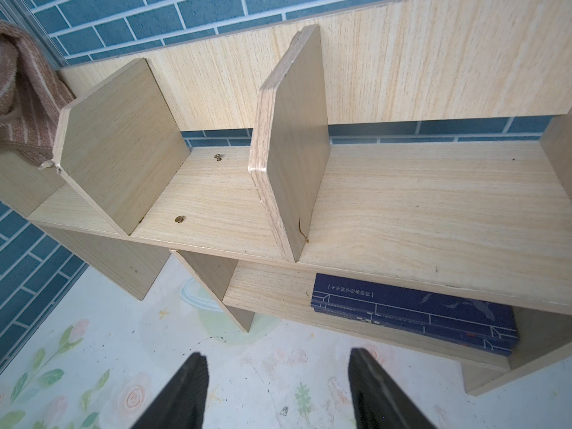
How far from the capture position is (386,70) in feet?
0.688

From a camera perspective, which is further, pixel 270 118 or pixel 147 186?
pixel 147 186

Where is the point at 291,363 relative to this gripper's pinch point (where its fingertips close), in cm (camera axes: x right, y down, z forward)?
(1.3, 16.8, 28.7)

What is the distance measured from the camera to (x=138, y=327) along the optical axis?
1.518ft

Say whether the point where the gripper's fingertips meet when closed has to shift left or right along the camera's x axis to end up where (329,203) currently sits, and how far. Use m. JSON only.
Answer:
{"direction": "right", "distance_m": 0.046}

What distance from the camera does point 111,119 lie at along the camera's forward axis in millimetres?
218

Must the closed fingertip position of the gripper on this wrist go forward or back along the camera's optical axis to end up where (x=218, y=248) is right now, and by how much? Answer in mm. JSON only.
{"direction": "forward", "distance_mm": 124}

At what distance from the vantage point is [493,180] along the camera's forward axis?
8.47 inches

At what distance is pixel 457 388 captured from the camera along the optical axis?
0.333m

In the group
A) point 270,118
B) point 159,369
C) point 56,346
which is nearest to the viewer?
point 270,118

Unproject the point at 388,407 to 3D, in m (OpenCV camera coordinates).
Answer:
(0.027, 0.048, 0.065)

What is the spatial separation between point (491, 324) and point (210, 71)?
35.7 centimetres

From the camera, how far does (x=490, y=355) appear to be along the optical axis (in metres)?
0.246

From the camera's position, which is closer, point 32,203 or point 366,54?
point 366,54

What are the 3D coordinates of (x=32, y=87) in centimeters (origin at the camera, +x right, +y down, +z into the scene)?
(-29.6, -13.8, 26.5)

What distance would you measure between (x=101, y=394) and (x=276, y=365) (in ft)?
1.039

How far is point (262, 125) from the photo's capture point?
0.437 feet

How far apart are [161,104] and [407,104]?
258 millimetres

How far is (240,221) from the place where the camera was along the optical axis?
235mm

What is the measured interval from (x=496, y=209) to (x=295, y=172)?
6.27 inches

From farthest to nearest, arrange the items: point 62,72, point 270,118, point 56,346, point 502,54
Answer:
point 56,346
point 62,72
point 502,54
point 270,118

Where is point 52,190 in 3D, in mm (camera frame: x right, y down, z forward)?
(-338, -33, 327)

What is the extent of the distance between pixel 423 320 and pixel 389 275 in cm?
11.3

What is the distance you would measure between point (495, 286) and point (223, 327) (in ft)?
1.310

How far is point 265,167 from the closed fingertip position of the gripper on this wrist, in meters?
0.085

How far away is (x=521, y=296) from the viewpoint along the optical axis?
0.515 feet

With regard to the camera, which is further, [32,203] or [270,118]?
[32,203]
